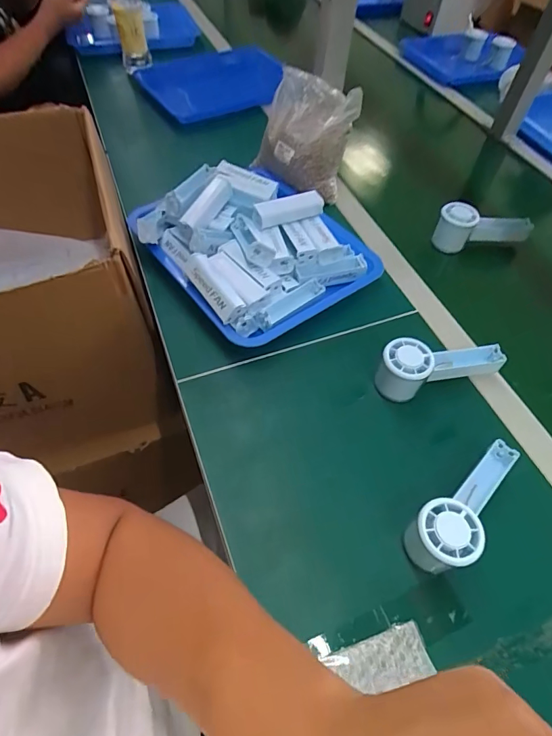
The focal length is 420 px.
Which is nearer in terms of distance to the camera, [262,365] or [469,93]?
[262,365]

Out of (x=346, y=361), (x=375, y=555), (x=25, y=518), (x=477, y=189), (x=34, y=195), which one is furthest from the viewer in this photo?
(x=477, y=189)

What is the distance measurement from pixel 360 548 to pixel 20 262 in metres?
0.838

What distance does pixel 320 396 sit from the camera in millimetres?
514

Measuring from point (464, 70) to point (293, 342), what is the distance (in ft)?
3.711

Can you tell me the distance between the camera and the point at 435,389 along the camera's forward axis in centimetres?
51.5

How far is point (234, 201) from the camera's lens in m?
0.630

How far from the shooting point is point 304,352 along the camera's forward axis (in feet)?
1.829

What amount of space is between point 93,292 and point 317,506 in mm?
352

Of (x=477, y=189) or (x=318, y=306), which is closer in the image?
(x=318, y=306)

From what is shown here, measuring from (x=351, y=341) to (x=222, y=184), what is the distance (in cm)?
29.4

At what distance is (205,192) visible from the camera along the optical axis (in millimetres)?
617

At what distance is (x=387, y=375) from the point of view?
48.7cm

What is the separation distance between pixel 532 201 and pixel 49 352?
1.166m

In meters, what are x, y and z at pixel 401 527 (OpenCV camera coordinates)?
(0.126, 0.161, 0.427)

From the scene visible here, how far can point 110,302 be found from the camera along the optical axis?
1.689 feet

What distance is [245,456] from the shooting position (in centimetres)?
47.5

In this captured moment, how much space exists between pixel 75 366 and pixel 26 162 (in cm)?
50.0

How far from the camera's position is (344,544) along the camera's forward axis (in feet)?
1.401

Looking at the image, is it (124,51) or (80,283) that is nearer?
(80,283)

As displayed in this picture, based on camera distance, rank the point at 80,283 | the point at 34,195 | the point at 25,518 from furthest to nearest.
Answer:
the point at 34,195
the point at 80,283
the point at 25,518

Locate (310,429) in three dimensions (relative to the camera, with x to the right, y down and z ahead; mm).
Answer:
(40, 71, 492)

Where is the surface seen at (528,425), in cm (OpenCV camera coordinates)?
(28.2, 6.5, 47.3)
